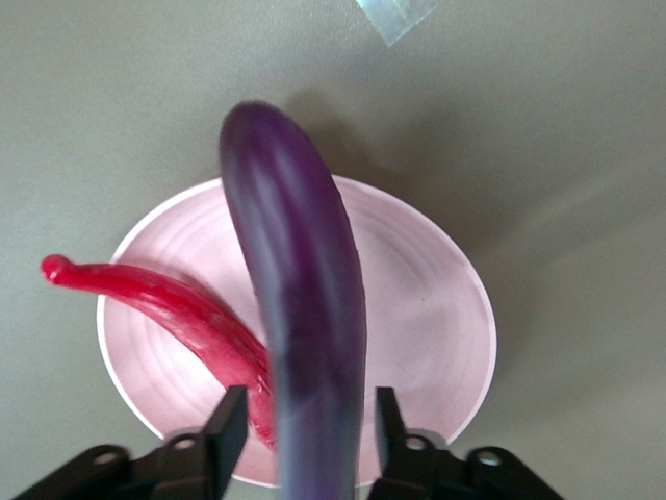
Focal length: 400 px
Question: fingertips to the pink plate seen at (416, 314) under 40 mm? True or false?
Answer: False.

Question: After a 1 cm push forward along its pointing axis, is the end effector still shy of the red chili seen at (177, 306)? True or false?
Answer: True.

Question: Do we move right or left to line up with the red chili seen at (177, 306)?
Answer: Left.

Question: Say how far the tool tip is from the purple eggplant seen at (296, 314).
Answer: 6 cm.

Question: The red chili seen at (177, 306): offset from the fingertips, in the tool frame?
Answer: Left: 6 cm; up: 4 cm; forward: 3 cm.

